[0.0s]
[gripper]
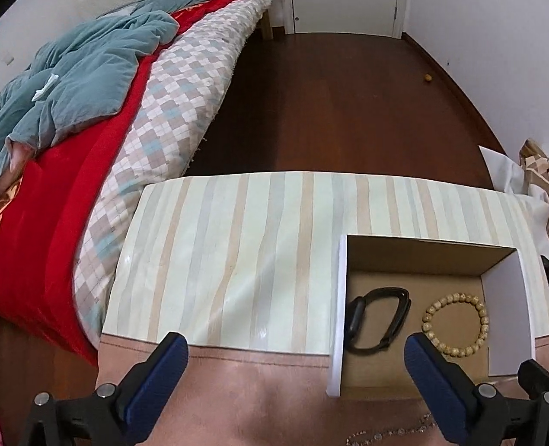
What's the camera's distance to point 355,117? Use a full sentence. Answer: The picture puts point 355,117 at a depth of 1075 millimeters.
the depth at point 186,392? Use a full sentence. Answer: Point 186,392 has a depth from the camera of 207 millimeters.
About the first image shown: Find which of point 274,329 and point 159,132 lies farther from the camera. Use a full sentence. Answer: Comparing point 159,132 and point 274,329, the more distant object is point 159,132.
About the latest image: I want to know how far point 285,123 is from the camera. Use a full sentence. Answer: The estimated depth of point 285,123 from the camera is 1088 millimeters.
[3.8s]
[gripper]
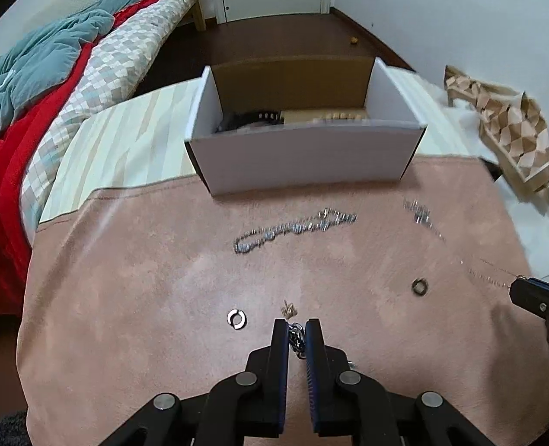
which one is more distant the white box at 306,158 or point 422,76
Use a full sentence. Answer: Between the white box at 306,158 and point 422,76, the one lying at greater depth is point 422,76.
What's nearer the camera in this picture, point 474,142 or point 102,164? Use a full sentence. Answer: Comparing point 474,142 and point 102,164, the smaller distance from the camera belongs to point 102,164.
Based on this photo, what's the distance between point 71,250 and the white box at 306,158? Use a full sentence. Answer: As the crow flies, point 71,250 to the white box at 306,158 is 252 millimeters.
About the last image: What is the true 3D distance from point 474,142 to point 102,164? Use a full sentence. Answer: The 3D distance between point 474,142 and point 102,164 comes to 879 millimeters.
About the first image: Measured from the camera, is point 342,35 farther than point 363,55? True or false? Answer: True.
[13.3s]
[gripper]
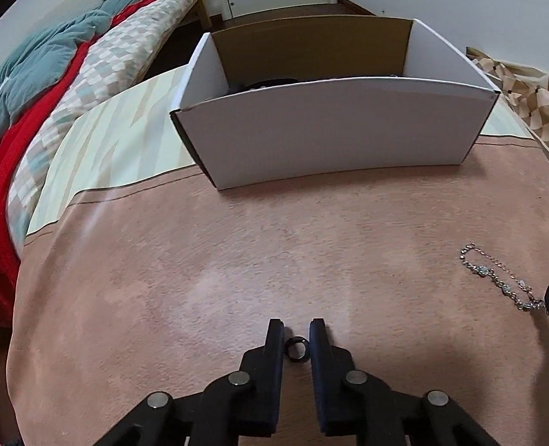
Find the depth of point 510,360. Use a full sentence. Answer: From the viewpoint of this photo, point 510,360 is 91 millimeters away.
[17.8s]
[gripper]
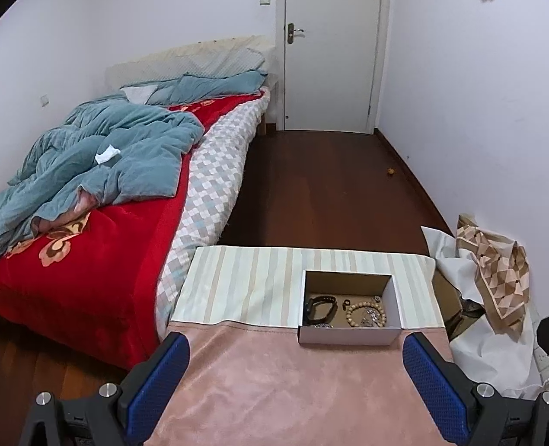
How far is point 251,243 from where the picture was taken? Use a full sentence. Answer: From where the picture was taken, point 251,243 is about 1306 millimeters away.
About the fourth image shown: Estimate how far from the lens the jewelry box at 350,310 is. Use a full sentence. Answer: The distance between the lens and the jewelry box at 350,310 is 493 millimeters.
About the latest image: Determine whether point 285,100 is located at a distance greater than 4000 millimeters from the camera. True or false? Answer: False.
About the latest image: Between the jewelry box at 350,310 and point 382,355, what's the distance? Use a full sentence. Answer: The jewelry box at 350,310 and point 382,355 are 115 millimeters apart.
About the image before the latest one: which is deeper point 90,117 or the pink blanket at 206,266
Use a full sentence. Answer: Between point 90,117 and the pink blanket at 206,266, the more distant from the lens is point 90,117.
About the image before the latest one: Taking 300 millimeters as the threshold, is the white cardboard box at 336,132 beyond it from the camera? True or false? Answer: False.
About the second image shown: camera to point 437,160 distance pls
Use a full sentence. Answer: The depth of point 437,160 is 249 millimeters.
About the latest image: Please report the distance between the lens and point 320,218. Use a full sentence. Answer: From where the picture was taken, point 320,218 is about 1442 millimeters away.
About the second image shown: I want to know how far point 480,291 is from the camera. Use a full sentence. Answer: The depth of point 480,291 is 175 millimeters.
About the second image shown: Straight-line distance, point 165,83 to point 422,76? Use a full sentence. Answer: The estimated distance from point 422,76 to point 165,83 is 1318 millimeters.
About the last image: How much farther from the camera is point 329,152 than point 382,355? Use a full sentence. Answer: From the camera, point 329,152 is more distant than point 382,355 by 1656 millimeters.
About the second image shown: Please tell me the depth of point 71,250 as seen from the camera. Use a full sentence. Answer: Point 71,250 lies at roughly 219 millimeters from the camera.
